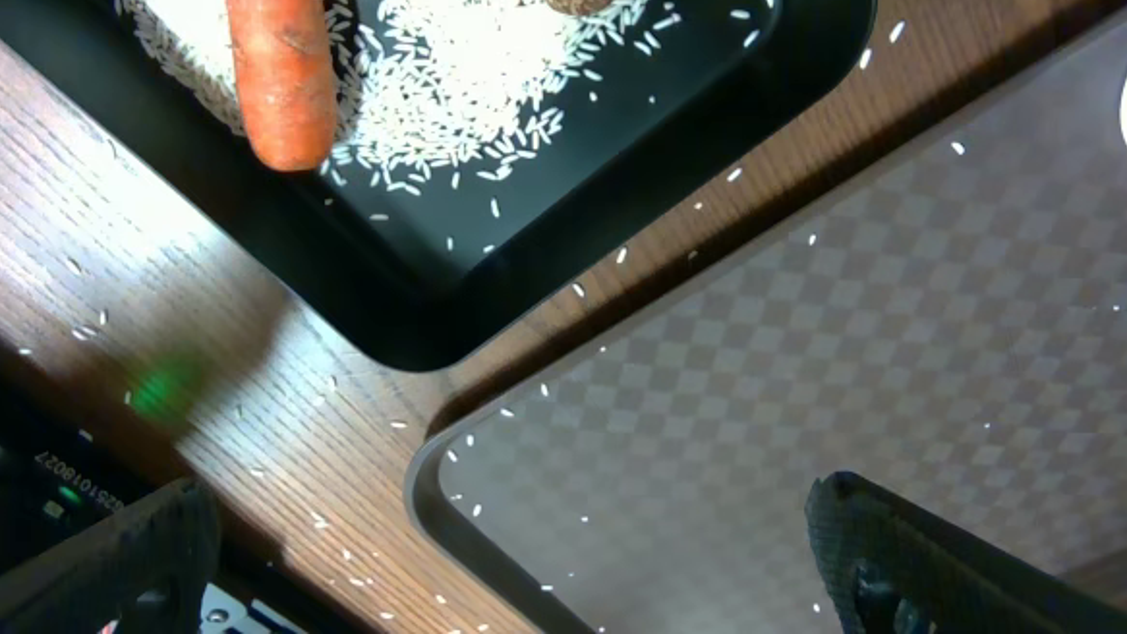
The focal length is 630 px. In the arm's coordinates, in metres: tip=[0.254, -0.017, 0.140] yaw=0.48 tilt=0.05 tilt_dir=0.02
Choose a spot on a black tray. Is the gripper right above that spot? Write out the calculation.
Black tray: at (418, 298)
Where the gripper would land: (495, 192)
Gap right in the picture ≈ -0.029 m
Gap up in the picture ≈ -0.041 m
Picture right, in the arm's axes = (cos(yaw), sin(yaw)) = (cos(0.48), sin(0.48)) = (0.887, 0.462)
Picture up, in the arm's axes = (-sin(yaw), cos(yaw)) = (-0.462, 0.887)
Move = gap right · picture right + gap up · picture up = -0.029 · (0.887, 0.462) + (-0.041) · (-0.462, 0.887) = (-0.007, -0.050) m
Goal = tip + move = (0.254, -0.017) + (-0.007, -0.050) = (0.247, -0.067) m
Length of the move = √((-0.007)² + (-0.050)²) = 0.050 m
Lined up (within 0.02 m)? 0.050 ≥ 0.02, so no
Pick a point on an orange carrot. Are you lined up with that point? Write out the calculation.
Orange carrot: at (281, 37)
Where the gripper would land: (495, 192)
Gap right in the picture ≈ -0.060 m
Gap up in the picture ≈ 0.055 m
Picture right, in the arm's axes = (cos(yaw), sin(yaw)) = (cos(0.48), sin(0.48)) = (0.887, 0.462)
Picture up, in the arm's axes = (-sin(yaw), cos(yaw)) = (-0.462, 0.887)
Move = gap right · picture right + gap up · picture up = -0.060 · (0.887, 0.462) + 0.055 · (-0.462, 0.887) = (-0.079, 0.021) m
Goal = tip + move = (0.254, -0.017) + (-0.079, 0.021) = (0.175, 0.004) m
Length of the move = √((-0.079)² + 0.021²) = 0.082 m
Lined up (within 0.02 m)? 0.082 ≥ 0.02, so no
